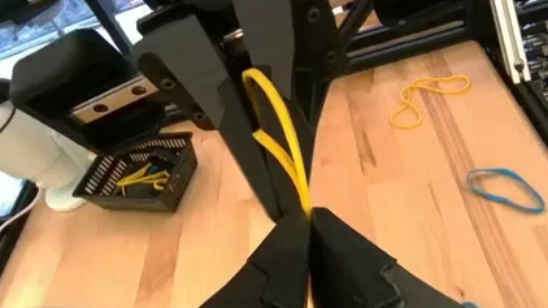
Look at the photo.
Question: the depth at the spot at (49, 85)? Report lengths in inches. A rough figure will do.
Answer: 6 inches

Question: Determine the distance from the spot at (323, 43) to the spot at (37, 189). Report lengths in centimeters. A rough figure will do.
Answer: 67 centimeters

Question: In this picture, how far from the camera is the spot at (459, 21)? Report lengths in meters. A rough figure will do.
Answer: 0.61 meters

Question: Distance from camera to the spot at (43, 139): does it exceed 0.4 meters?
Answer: yes

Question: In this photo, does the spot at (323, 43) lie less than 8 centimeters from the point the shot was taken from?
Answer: no

